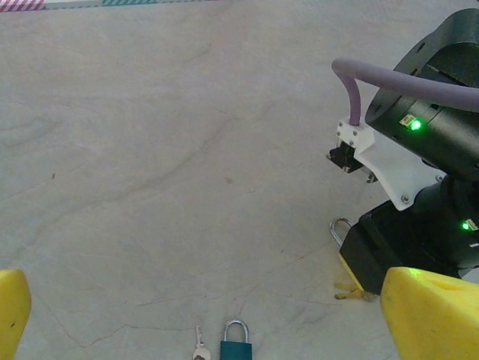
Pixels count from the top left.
How far must you still advance to be level with the teal padlock at 236,355, in cm? Answer in JSON.
Answer:
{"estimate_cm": 10.3}
Does the end effector have to travel left to line up with the teal padlock at 236,355? Answer in JSON.
Answer:
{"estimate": false}
Where's the silver key at 202,355 relative to you, gripper frame, all three ways, in cm? Answer in JSON. Count right and down and forward as positive.
Answer:
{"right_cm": 0.0, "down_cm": 18.5, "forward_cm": 10.6}
Does the robot need to move its hand up or down, as its camera sees things, to point at the teal padlock at 236,355? Answer in JSON.
Answer:
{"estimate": "down"}
